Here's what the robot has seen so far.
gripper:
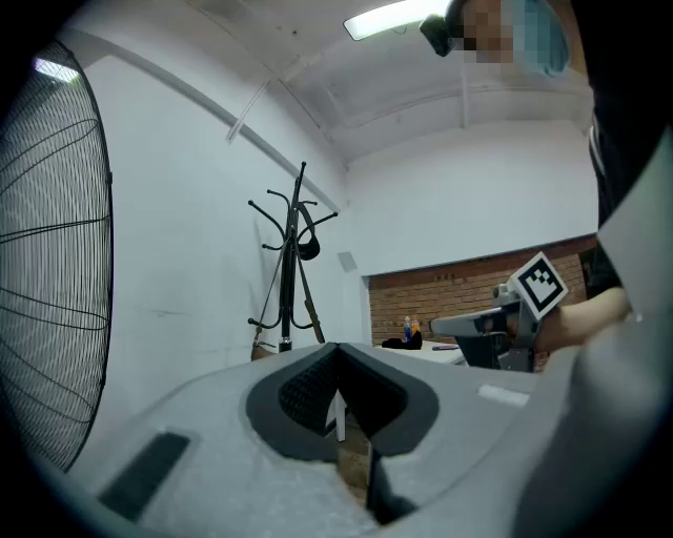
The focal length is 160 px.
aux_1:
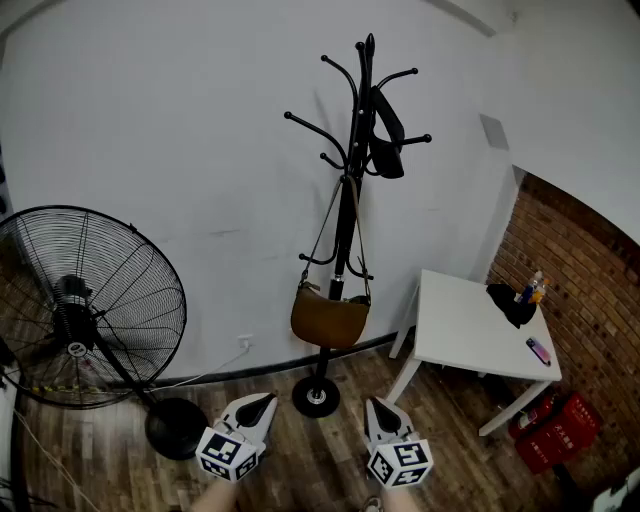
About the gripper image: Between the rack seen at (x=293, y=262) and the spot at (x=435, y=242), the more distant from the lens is the spot at (x=435, y=242).
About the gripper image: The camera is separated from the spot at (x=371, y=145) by 1.82 m.
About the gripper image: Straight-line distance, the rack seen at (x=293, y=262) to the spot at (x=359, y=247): 1.15 m.
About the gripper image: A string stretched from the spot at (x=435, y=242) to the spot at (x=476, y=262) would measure 0.43 m.
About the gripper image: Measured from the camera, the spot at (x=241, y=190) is 0.75 m away.
